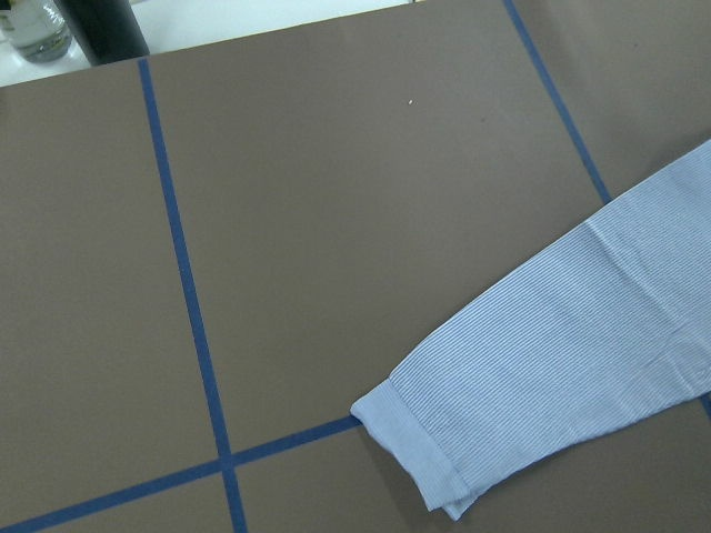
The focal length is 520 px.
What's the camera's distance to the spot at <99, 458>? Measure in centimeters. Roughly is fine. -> 40
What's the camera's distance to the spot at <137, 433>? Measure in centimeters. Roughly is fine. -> 41
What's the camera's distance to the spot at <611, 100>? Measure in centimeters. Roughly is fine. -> 54
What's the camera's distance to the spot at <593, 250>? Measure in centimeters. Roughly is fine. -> 48
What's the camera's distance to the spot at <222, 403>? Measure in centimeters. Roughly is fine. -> 42
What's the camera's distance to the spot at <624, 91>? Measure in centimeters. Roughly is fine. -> 55
